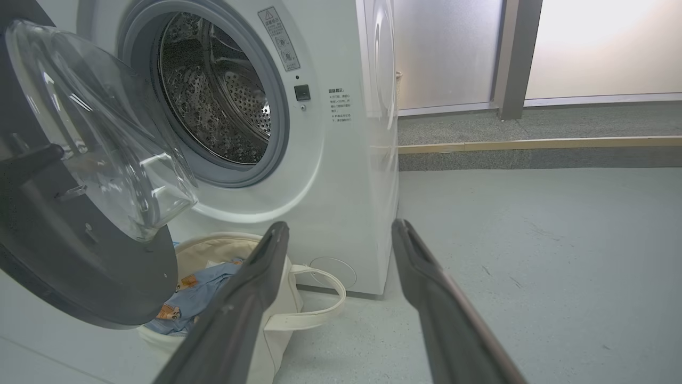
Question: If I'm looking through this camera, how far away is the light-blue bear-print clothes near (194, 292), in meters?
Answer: 0.448

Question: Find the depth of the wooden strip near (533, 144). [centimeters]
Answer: 92.2

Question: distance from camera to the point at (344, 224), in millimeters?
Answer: 487

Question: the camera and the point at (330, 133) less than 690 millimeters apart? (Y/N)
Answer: Y

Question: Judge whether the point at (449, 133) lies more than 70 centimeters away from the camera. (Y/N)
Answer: Y

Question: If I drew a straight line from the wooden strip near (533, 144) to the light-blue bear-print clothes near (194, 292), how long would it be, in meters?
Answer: 1.117

